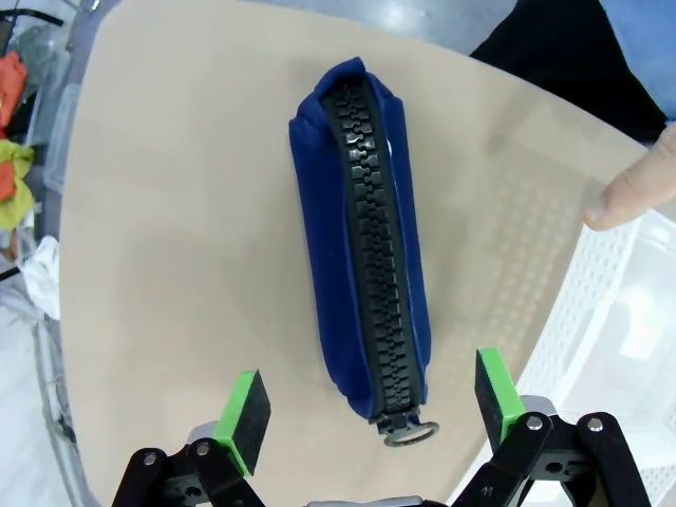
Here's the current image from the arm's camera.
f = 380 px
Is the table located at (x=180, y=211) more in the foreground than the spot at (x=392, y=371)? no
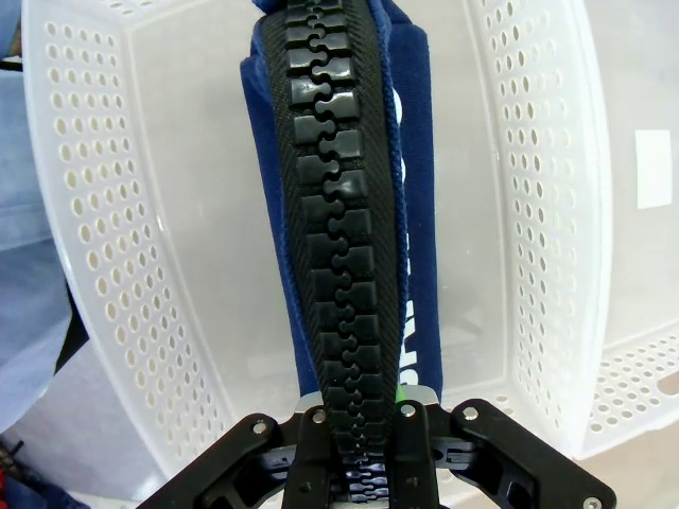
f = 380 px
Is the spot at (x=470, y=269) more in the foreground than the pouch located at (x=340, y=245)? no
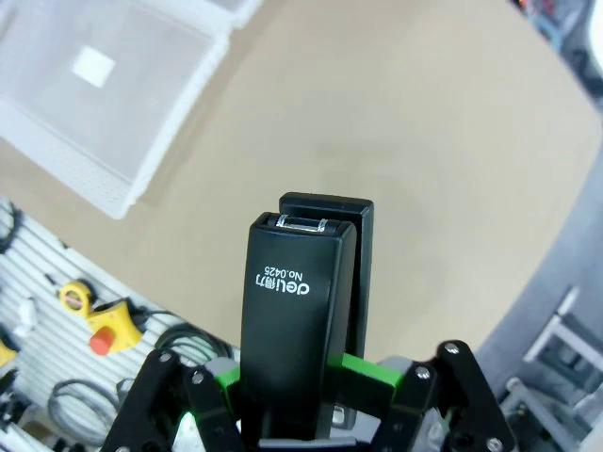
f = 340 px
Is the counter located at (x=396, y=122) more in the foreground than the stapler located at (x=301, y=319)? no
